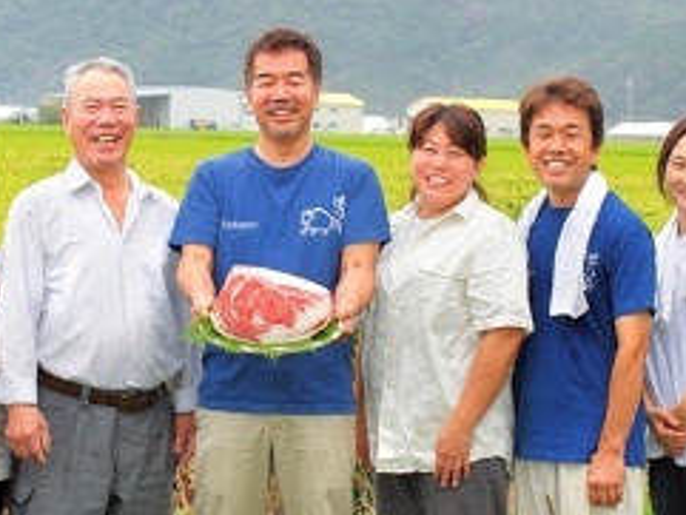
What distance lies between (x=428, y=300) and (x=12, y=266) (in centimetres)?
122

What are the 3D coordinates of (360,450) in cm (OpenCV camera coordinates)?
(5, 61, 549)

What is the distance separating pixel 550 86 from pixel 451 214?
1.58ft

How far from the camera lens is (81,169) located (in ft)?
16.6

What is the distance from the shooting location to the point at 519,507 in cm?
524

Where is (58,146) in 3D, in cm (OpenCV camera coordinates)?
(-622, -242, 3716)

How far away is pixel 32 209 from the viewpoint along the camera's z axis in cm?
500

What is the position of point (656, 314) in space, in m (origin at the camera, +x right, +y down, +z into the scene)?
(0.94, 0.17, 5.26)

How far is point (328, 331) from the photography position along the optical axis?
4.78 m

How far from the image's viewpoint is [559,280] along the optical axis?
501 centimetres

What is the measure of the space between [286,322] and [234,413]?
17.1 inches

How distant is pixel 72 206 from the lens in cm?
506

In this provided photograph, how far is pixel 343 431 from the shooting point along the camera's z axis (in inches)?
199

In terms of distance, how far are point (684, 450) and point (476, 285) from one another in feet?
2.74

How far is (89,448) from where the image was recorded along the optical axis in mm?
5026

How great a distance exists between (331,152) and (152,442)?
1021 millimetres

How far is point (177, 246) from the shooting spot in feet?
16.6

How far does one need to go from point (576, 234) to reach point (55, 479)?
1677mm
